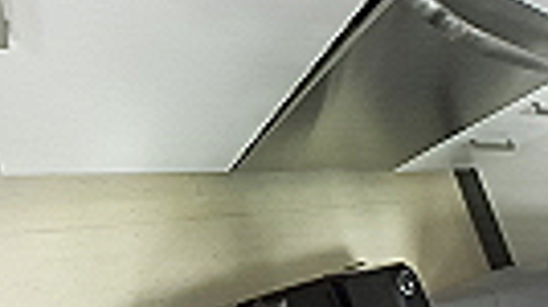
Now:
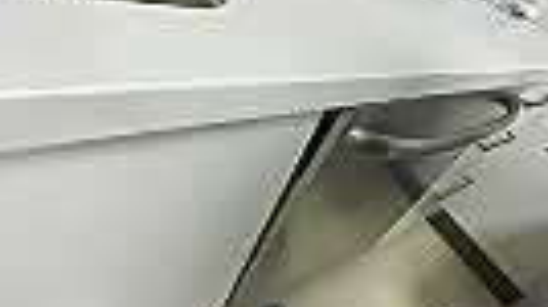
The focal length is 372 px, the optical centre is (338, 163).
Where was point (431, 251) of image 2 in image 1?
[446, 200]
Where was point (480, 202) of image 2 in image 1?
[513, 172]
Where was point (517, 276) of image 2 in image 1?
[516, 248]
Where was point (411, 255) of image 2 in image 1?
[426, 195]
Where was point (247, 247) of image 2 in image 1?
[291, 86]
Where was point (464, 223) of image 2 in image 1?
[489, 187]
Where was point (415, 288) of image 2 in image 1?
[418, 222]
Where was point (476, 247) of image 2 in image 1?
[491, 216]
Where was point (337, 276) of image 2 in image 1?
[354, 180]
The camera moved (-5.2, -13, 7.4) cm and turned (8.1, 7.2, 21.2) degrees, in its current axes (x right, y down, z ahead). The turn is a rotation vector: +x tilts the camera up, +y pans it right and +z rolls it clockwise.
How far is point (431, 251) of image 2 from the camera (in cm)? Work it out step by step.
Same point in image 1: (446, 200)
Lens distortion: small
With the camera's turn undone = (446, 200) rotated by (-8.1, -7.2, -21.2) degrees = (415, 218)
Disparity in y = 218 - 251 = -33 px
Pixels from centre = 218 - 163 = 55 px
Depth = (focal length * move down - pixels from centre * move ahead) / disparity = (372 * (-13) - 55 * 7.4) / (-33) = (-4836 - 407) / (-33) = -5243 / (-33) = 158.9 cm
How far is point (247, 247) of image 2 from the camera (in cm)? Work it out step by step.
Same point in image 1: (291, 86)
Lens distortion: small
With the camera's turn undone = (291, 86) rotated by (-8.1, -7.2, -21.2) degrees = (229, 168)
Disparity in y = 168 - 247 = -79 px
Pixels from centre = 168 - 163 = 5 px
Depth = (focal length * move down - pixels from centre * move ahead) / disparity = (372 * (-13) - 5 * 7.4) / (-79) = (-4836 - 37) / (-79) = -4873 / (-79) = 61.7 cm
